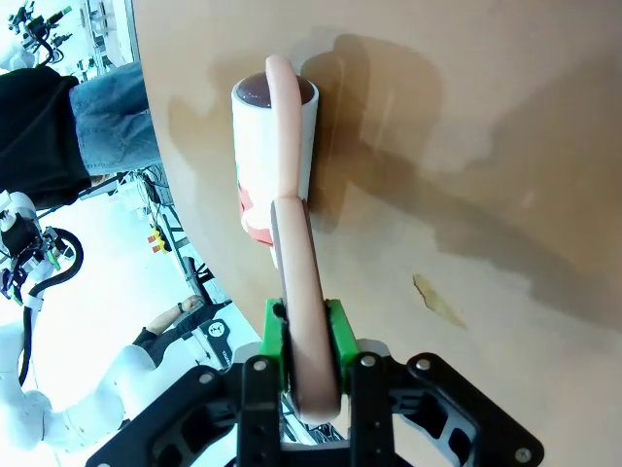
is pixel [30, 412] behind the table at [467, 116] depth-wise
Yes.
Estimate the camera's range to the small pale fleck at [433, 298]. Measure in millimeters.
Estimated at 176 mm.
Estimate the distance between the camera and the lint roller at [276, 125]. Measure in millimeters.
156 mm from the camera.
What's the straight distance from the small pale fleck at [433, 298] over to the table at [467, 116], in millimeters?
Roughly 96 mm.
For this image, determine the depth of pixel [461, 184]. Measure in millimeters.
It's roughly 134 mm from the lens.
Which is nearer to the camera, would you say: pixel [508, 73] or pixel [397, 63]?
That's pixel [508, 73].
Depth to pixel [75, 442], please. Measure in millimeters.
About 566 mm from the camera.
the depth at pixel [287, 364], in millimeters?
Approximately 127 mm.
